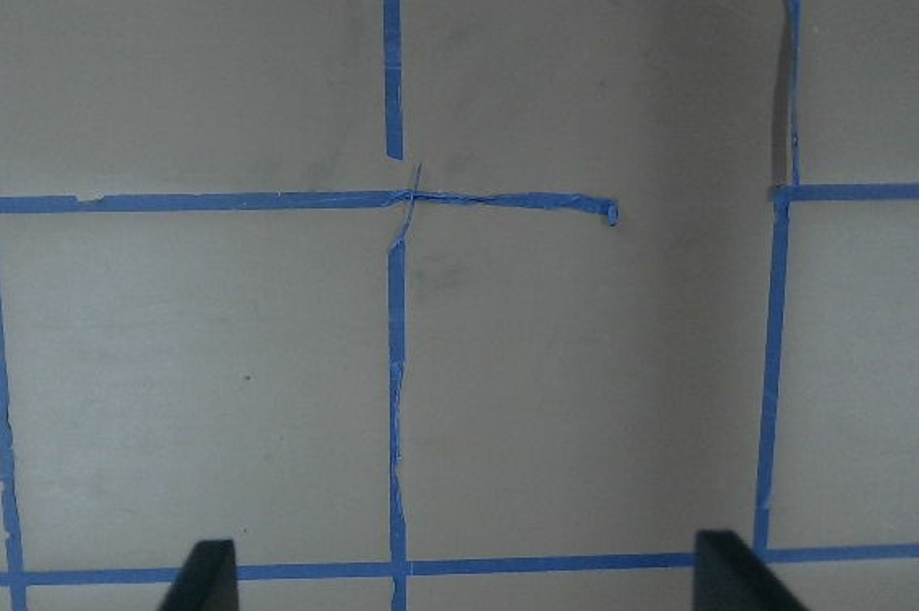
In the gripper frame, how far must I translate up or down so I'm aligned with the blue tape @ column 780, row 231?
up 57 millimeters
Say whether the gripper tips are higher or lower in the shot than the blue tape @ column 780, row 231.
lower
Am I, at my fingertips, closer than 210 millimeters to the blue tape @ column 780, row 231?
no
